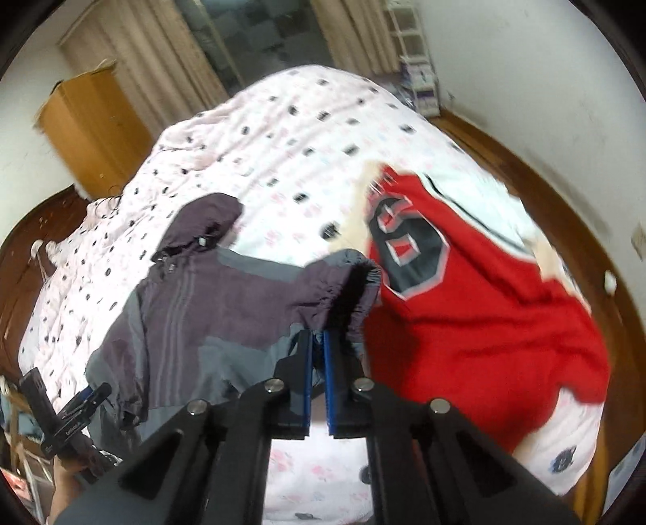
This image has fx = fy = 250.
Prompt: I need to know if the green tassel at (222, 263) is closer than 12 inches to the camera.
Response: green tassel not visible

